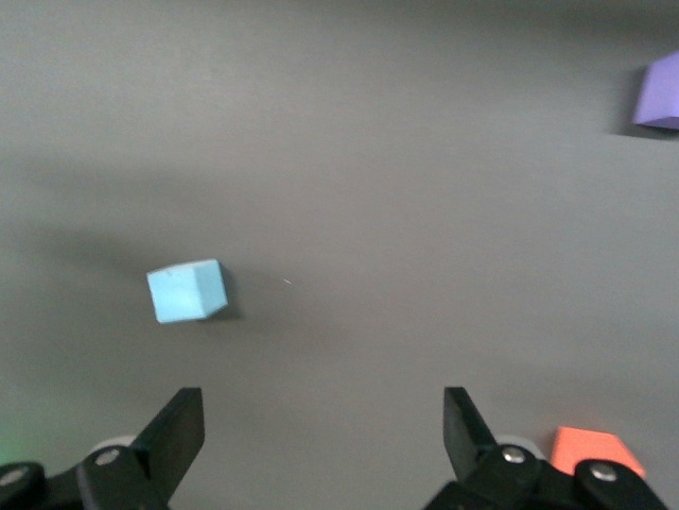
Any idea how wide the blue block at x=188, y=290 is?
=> 3.3 inches
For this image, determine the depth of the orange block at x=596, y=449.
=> 18.2 inches
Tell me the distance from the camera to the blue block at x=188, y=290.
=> 18.3 inches
